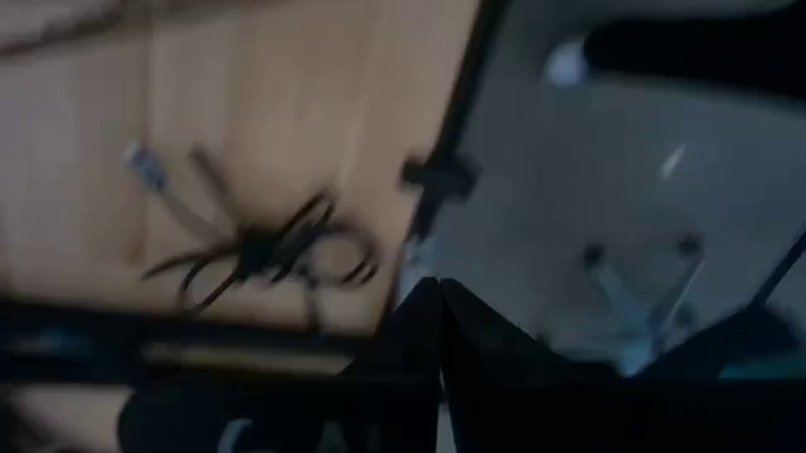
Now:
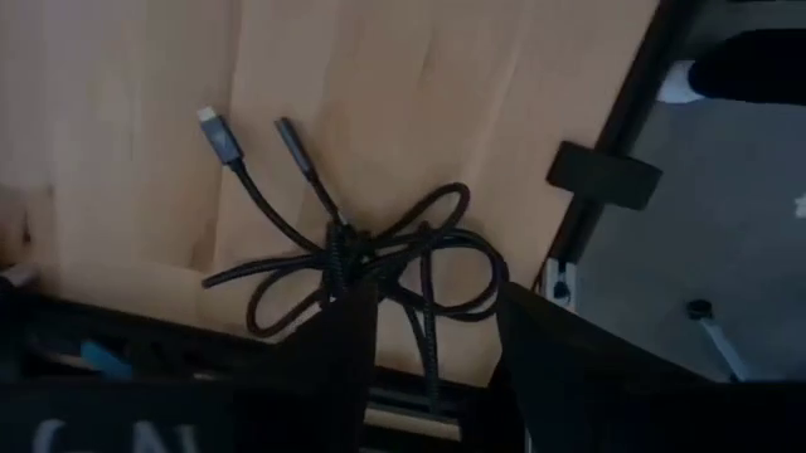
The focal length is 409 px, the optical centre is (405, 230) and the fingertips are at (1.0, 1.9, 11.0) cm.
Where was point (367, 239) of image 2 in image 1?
[268, 234]
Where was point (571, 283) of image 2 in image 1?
[427, 252]
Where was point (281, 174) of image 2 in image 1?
[196, 190]
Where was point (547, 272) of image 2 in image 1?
[406, 247]
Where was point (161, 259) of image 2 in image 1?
[103, 259]
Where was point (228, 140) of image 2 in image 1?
[151, 171]
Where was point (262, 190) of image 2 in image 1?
[182, 203]
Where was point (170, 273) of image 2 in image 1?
[111, 269]
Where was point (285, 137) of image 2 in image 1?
[197, 165]
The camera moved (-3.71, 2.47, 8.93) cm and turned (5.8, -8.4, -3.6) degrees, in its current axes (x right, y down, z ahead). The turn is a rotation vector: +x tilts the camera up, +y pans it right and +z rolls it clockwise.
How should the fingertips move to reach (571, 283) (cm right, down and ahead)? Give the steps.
Match in image 1: (427, 252)
Lens distortion: small
With the camera's turn undone = (427, 252) rotated by (-5.8, 8.4, 3.6) degrees = (486, 298)
Shift in x = 486 - 571 = -85 px
Pixels from centre = 486 - 405 = 81 px
Depth = (focal length * move right - pixels from centre * move ahead) / shift = (409 * (-3.71) - 81 * 8.93) / (-85) = (-1517.39 - 723.33) / (-85) = -2240.72 / (-85) = 26.4 cm
Right of the camera = (x - centre x) * depth / focal length = (571 - 405) * 26.4 / 409 = 10.7 cm
Down from the camera = (y - centre y) * depth / focal length = (283 - 230) * 26.4 / 409 = 3.4 cm
From the fingertips = (right, down, depth) - fingertips = (10.7, 3.4, 26.4) - (1.0, 1.9, 11.0) = (9.7, 1.5, 15.4) cm
Would closing now pinch that exact spot? no
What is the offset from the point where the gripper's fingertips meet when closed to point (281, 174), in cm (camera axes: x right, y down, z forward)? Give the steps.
Match in image 1: (196, 190)
Lens distortion: small
With the camera's turn undone = (196, 190) rotated by (-5.8, 8.4, 3.6) degrees = (269, 222)
Shift in y = 222 - 174 = 48 px
Pixels from centre = 222 - 230 = -8 px
Depth = (focal length * move down - pixels from centre * move ahead) / shift = (409 * 2.47 - (-8) * 8.93) / 48 = (1010.23 - (-71.44)) / 48 = 1081.67 / 48 = 22.5 cm
Right of the camera = (x - centre x) * depth / focal length = (281 - 405) * 22.5 / 409 = -6.8 cm
Down from the camera = (y - centre y) * depth / focal length = (174 - 230) * 22.5 / 409 = -3.1 cm
From the fingertips = (right, down, depth) - fingertips = (-6.8, -3.1, 22.5) - (1.0, 1.9, 11.0) = (-7.8, -5.0, 11.5) cm
Would closing now pinch that exact spot? no
